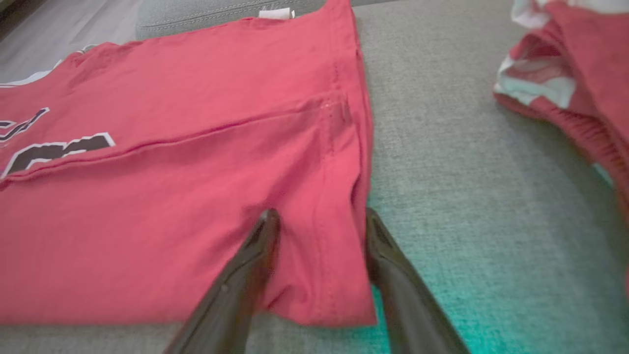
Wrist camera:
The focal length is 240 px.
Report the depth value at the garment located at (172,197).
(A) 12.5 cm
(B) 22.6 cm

A

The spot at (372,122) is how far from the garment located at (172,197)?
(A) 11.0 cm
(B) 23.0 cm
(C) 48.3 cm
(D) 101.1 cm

A

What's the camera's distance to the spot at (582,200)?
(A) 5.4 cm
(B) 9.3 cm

B

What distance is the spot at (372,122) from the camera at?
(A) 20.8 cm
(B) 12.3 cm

B

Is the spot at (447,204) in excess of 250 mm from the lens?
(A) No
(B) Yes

A

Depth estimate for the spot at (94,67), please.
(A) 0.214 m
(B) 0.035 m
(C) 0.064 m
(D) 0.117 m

A

